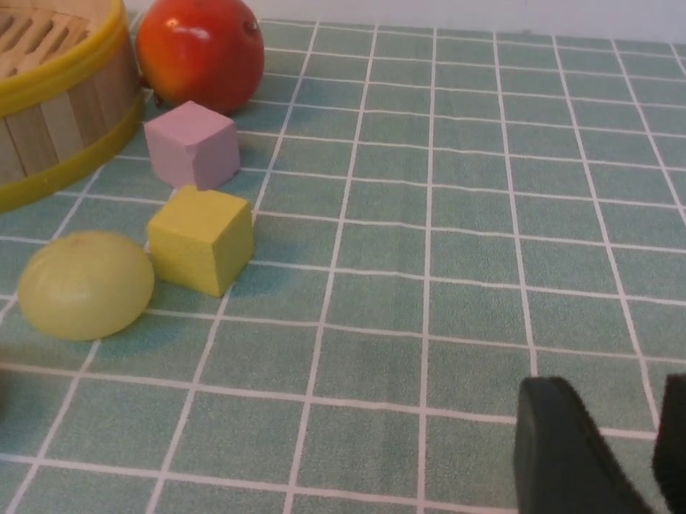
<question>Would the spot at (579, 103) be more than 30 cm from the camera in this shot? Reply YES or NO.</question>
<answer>YES</answer>
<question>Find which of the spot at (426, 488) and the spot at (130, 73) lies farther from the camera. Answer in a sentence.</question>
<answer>For the spot at (426, 488) versus the spot at (130, 73), the deeper object is the spot at (130, 73).</answer>
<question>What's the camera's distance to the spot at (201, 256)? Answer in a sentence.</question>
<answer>From the lens, the spot at (201, 256) is about 29.3 cm away.</answer>
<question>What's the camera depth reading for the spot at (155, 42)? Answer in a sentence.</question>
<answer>The distance from the camera to the spot at (155, 42) comes out to 38.4 cm.</answer>
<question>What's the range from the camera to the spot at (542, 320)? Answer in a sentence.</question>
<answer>The estimated depth of the spot at (542, 320) from the camera is 30.3 cm.</answer>
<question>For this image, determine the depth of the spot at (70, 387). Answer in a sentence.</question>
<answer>The camera is separated from the spot at (70, 387) by 27.1 cm.</answer>
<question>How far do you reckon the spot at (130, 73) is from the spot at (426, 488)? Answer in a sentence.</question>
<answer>The 3D distance between the spot at (130, 73) and the spot at (426, 488) comes to 29.9 cm.</answer>
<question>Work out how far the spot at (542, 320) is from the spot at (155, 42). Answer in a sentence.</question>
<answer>From the spot at (542, 320) to the spot at (155, 42) it is 26.8 cm.</answer>
